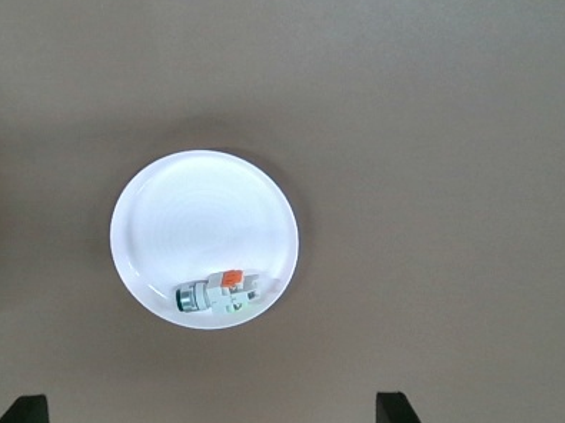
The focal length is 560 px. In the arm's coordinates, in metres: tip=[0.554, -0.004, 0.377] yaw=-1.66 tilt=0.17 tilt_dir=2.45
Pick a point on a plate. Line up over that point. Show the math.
Plate: at (199, 213)
Spot straight below the gripper: (272, 162)
Offset right in the image ≈ -0.071 m
Offset up in the image ≈ -0.051 m
Image right, in the arm's axes = (cos(yaw), sin(yaw)) = (cos(-1.66), sin(-1.66)) = (-0.089, -0.996)
Image up, in the arm's axes = (-sin(yaw), cos(yaw)) = (0.996, -0.089)
Move = offset right × image right + offset up × image up = -0.071 × (-0.089, -0.996) + (-0.051) × (0.996, -0.089) = (-0.044, 0.075) m
New position = tip + move = (0.554, -0.004) + (-0.044, 0.075) = (0.510, 0.071) m
Length of the move = √((-0.044)² + 0.075²) = 0.087 m
Lined up already (within 0.02 m)? 0.087 ≥ 0.02, so no
